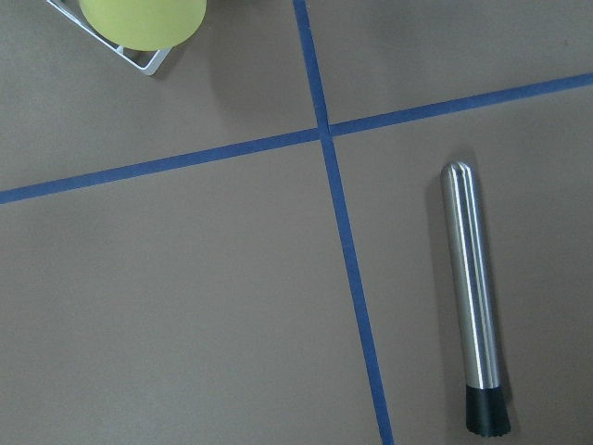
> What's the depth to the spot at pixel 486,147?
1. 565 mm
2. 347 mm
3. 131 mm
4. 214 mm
2.
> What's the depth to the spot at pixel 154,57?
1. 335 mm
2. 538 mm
1.
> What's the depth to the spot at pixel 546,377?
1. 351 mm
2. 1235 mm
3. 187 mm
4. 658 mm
1.
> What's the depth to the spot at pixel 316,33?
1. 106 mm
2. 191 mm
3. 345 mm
3.
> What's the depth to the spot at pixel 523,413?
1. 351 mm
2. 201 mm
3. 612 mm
1.
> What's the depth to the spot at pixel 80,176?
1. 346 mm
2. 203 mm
1.
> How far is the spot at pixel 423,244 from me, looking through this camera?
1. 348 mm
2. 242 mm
1.
